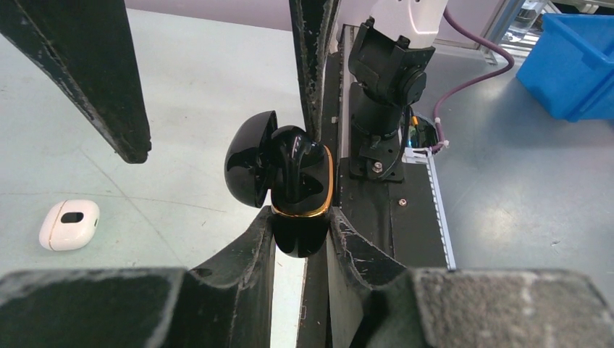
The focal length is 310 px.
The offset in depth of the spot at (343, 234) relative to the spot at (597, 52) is -0.338 metres.
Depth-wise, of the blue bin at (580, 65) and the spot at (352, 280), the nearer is the spot at (352, 280).
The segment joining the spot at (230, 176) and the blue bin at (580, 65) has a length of 0.592 metres.
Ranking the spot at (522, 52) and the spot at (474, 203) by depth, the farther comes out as the spot at (522, 52).
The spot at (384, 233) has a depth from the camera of 0.352 metres.
